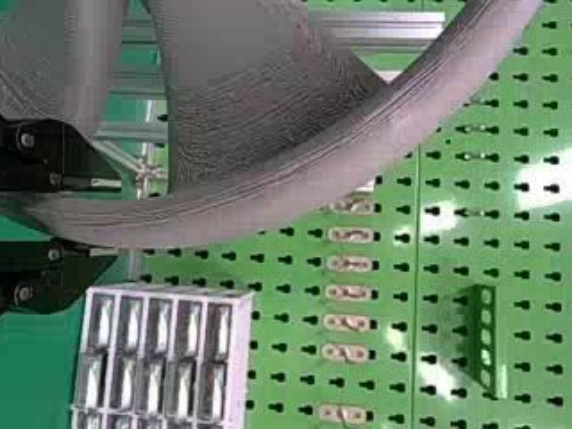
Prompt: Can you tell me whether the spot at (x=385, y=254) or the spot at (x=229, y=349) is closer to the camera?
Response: spot at (x=229, y=349)

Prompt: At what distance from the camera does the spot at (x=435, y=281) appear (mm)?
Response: 659

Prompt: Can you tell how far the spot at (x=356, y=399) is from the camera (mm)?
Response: 637

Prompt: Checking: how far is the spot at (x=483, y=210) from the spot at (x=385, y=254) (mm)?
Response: 185

